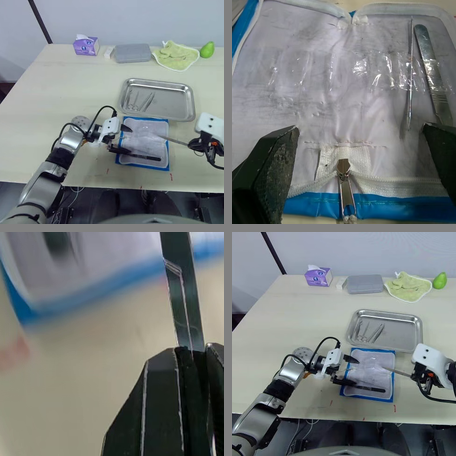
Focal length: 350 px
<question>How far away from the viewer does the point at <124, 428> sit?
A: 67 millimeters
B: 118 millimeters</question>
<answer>A</answer>
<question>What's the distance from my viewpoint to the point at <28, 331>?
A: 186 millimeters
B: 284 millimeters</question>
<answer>A</answer>
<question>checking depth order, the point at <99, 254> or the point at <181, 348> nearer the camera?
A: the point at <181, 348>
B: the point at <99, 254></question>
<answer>A</answer>
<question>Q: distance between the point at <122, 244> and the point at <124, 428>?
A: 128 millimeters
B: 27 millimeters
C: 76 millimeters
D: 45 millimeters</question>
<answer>A</answer>
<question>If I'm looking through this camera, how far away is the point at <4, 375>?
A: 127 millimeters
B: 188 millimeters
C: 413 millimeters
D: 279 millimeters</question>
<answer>B</answer>
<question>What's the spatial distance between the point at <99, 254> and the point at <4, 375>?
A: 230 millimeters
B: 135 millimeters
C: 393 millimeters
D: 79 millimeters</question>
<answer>D</answer>
